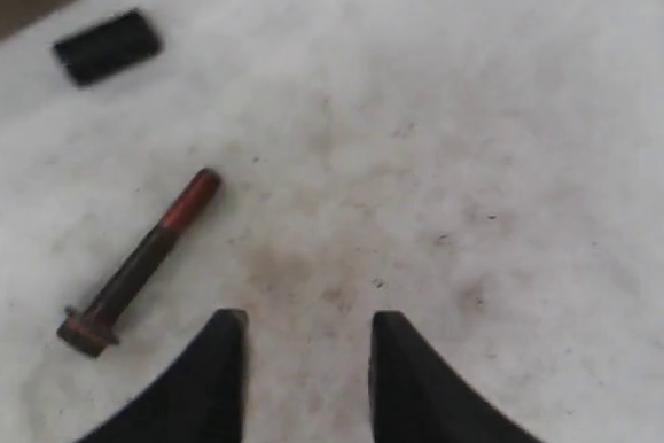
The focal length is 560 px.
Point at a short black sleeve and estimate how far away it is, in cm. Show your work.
Pixel: (108, 46)
Opposite edges: (63, 68), (154, 26)
Size in pixels = √((154 - 63)² + (68 - 26)²) = 100 px
Actual size ≈ 3.5 cm
Distance = focal length · actual size / size in pixels = 560 · 3.5 / 100 = 19.6 cm
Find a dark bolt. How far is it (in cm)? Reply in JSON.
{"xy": [142, 265], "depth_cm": 19.3}
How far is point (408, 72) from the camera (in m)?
0.25
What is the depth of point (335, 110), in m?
0.23
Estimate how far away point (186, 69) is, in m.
0.23
